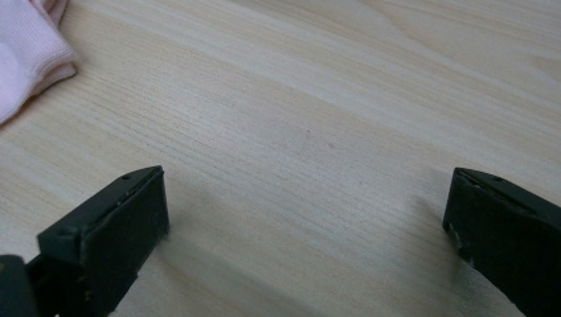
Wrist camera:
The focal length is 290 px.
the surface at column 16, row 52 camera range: 0.12 metres
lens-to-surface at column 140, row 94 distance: 0.12 metres
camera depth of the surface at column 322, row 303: 0.09 metres
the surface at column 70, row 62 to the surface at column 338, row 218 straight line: 0.13 metres
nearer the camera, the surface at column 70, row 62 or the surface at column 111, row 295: The surface at column 111, row 295
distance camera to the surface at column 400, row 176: 0.11 metres
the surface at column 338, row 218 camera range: 0.10 metres
